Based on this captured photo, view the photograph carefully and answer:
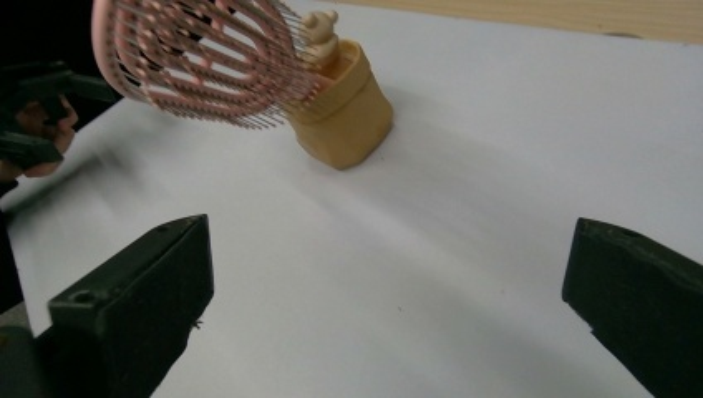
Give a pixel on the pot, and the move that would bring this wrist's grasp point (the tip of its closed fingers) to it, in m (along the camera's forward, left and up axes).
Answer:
(345, 113), offset (0.152, 0.013, 0.069)

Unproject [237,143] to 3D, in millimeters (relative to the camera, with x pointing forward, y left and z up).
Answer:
(382, 120, 59)

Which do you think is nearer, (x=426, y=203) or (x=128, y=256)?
(x=128, y=256)

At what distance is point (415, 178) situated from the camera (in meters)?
0.28

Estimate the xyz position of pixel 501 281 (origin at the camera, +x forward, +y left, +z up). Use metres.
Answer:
(0.211, -0.088, -0.048)

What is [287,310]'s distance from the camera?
0.25m

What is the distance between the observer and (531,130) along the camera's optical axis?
0.27 m

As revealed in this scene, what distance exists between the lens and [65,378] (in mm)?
55

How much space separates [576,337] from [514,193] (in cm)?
9.5

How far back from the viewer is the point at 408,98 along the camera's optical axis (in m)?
0.34

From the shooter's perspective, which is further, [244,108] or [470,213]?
[470,213]

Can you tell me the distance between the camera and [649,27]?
0.32 m

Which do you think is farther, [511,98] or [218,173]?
[218,173]

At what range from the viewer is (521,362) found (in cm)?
18.4

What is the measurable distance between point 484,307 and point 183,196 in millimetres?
295

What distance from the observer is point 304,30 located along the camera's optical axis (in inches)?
10.56

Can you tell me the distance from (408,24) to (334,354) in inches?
14.29

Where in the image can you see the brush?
[199,57]

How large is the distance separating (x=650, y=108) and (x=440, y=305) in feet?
0.66
